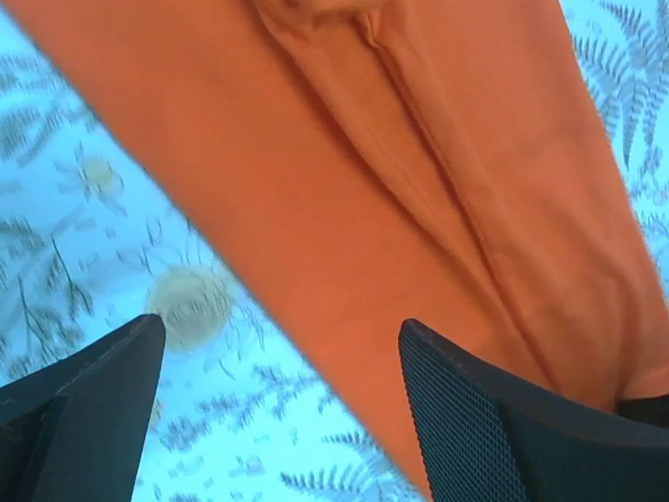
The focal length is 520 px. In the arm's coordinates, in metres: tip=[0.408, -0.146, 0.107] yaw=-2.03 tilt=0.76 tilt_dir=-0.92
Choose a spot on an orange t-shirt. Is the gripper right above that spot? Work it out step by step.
Orange t-shirt: pixel (368, 119)
Where the gripper would land: (200, 266)
Offset right in the picture: about 0.080 m
Offset up in the picture: about 0.065 m
Picture right, in the arm's axes = (cos(yaw), sin(yaw)) = (cos(-2.03), sin(-2.03)) = (-0.443, -0.896)
Picture up, in the arm's axes = (-sin(yaw), cos(yaw)) = (0.896, -0.443)
Move = offset right * picture right + offset up * picture up = 0.080 * (-0.443, -0.896) + 0.065 * (0.896, -0.443) = (0.023, -0.100) m
New position = tip + move = (0.408, -0.146) + (0.023, -0.100) = (0.431, -0.246) m
Distance to move = sqrt(0.023^2 + (-0.100)^2) = 0.103 m
Lined up (within 0.02 m)? 0.103 >= 0.02, so no
